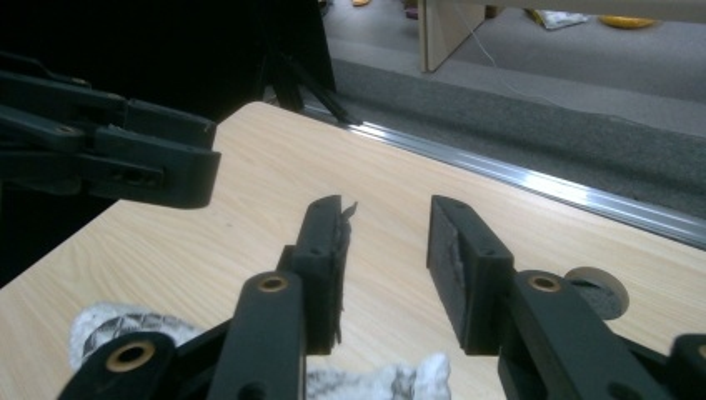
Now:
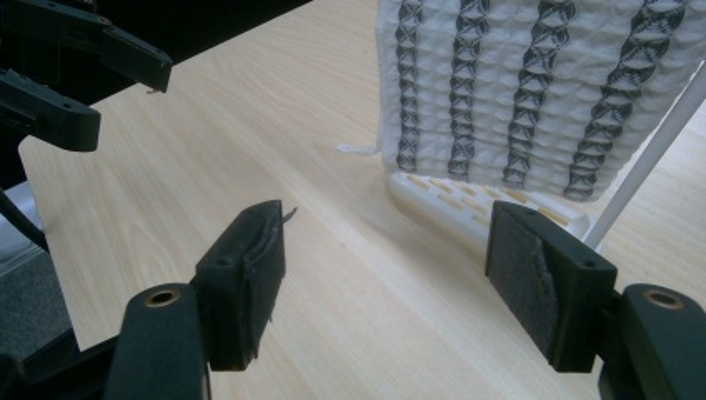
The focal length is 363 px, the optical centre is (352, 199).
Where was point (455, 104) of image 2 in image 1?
out of view
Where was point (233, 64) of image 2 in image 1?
[92, 260]
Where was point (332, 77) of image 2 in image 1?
[193, 270]
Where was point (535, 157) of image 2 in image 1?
out of view
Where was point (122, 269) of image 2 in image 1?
out of view
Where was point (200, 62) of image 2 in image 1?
[56, 261]
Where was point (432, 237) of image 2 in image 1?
out of view
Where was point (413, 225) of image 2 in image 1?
out of view
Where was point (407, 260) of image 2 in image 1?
out of view
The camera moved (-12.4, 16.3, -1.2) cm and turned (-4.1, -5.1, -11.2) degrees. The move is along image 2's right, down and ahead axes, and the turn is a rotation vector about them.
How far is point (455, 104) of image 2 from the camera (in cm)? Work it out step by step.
Match in image 1: out of view, so can't triangulate
Depth ~ 20.0 cm
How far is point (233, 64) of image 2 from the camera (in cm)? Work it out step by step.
Match in image 1: (92, 260)
Lens distortion: small
Corrected for the turn = (92, 260) rotated by (4.1, 5.1, 11.2) degrees = (135, 186)
Shift in y = 186 - 64 = 122 px
Pixels from centre = 186 - 199 = -13 px
Depth = (focal length * move down - pixels from centre * move ahead) / shift = (363 * 16.3 - (-13) * (-1.2)) / 122 = (5916.9 - 15.6) / 122 = 5901.3 / 122 = 48.4 cm
